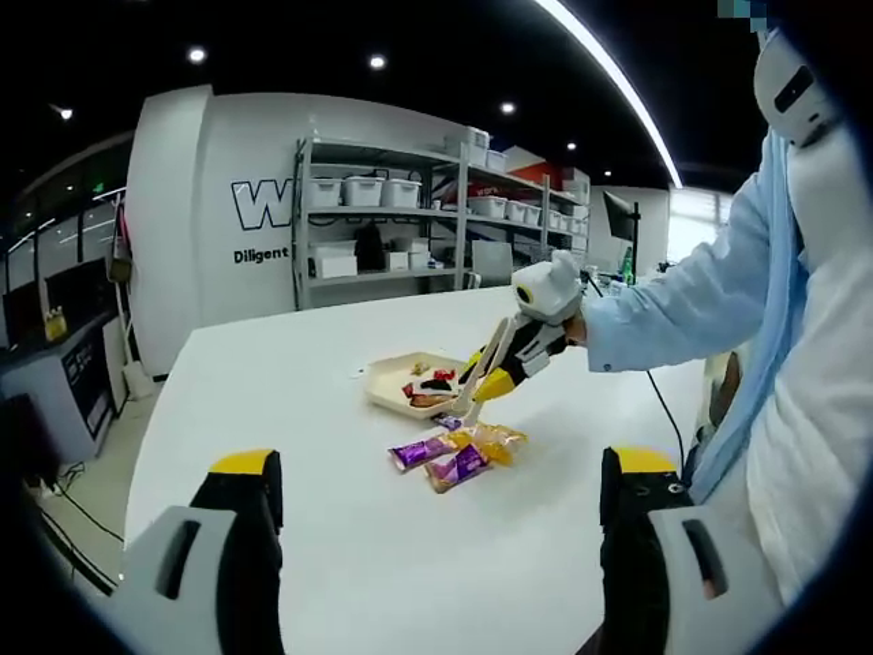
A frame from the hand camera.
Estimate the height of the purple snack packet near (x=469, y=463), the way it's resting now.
18 millimeters

